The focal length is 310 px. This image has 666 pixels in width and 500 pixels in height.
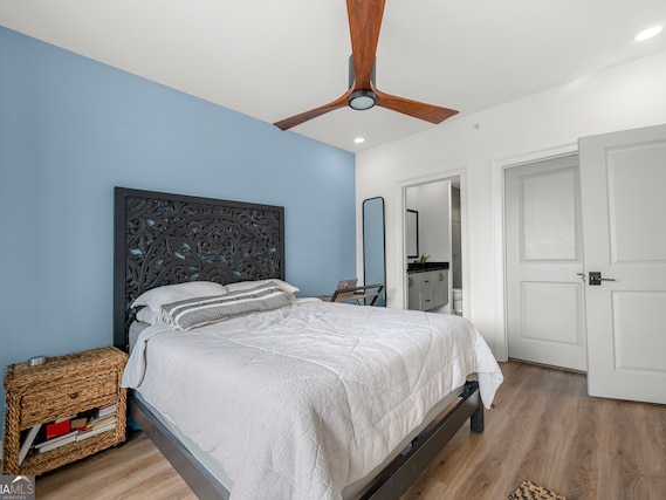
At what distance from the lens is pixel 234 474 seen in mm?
1091

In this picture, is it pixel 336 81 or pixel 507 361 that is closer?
pixel 336 81

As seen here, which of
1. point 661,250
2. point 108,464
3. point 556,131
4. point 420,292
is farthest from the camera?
point 420,292

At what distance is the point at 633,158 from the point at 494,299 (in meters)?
1.64

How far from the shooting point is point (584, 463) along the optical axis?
172cm

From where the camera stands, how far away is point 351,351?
57.1 inches

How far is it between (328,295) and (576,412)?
2617mm

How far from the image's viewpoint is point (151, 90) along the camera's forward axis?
2631 millimetres

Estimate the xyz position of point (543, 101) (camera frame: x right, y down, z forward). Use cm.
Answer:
(200, -141, 296)

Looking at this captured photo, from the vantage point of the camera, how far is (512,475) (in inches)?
64.3

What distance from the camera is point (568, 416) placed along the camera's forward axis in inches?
88.0

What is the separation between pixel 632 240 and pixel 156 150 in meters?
3.89

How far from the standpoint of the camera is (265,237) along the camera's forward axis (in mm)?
3334

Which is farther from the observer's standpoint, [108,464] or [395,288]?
[395,288]

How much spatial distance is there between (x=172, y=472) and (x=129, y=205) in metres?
1.86

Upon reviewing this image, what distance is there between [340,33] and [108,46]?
1.63 metres

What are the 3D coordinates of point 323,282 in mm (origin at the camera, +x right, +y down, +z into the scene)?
(-122, 423, 4052)

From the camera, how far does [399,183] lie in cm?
412

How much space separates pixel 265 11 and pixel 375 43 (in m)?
0.88

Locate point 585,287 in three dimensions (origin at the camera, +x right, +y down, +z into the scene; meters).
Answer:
(2.09, 0.31, 2.57)

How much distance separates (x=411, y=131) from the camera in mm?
3864

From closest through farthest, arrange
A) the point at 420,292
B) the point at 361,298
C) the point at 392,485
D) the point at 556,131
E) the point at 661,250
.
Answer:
the point at 392,485 → the point at 661,250 → the point at 556,131 → the point at 361,298 → the point at 420,292

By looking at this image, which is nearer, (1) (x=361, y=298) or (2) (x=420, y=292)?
(1) (x=361, y=298)
